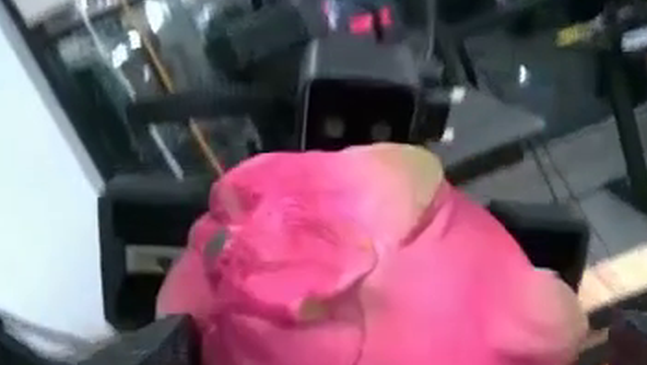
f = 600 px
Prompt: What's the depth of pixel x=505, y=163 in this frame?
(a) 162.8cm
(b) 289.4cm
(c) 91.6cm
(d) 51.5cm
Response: (c) 91.6cm

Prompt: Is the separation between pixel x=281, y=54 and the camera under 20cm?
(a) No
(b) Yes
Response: (a) No

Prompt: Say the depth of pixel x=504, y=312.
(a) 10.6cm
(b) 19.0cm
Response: (a) 10.6cm

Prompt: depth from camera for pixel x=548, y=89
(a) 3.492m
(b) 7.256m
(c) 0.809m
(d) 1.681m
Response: (a) 3.492m

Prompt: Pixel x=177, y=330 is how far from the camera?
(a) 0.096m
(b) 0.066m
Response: (a) 0.096m

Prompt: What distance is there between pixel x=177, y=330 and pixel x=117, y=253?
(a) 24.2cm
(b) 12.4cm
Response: (b) 12.4cm

